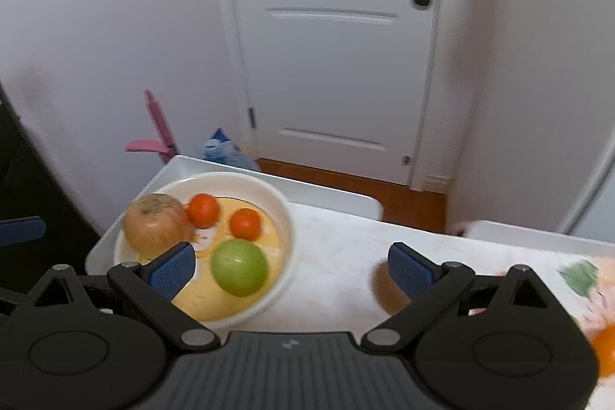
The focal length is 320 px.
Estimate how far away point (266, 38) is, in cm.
119.1
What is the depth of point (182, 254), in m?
0.115
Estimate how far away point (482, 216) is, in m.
0.765
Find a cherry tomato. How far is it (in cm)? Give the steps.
Position in the image: (246, 223)
Edge pixels: (229, 224), (260, 224)
Size in the image = 260 - 229 = 31 px
Real size: about 3.3 cm
Depth = focal length * real size / size in the image = 320 * 3.3 / 31 = 34.1 cm
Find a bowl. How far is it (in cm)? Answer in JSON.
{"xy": [253, 190], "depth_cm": 37.2}
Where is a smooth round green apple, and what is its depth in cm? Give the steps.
Position in the image: (239, 263)
Edge pixels: (226, 240), (252, 293)
Size in the image = sqrt((252 - 226)^2 + (293 - 240)^2) = 59 px
Real size: about 5.4 cm
Depth = focal length * real size / size in the image = 320 * 5.4 / 59 = 29.3 cm
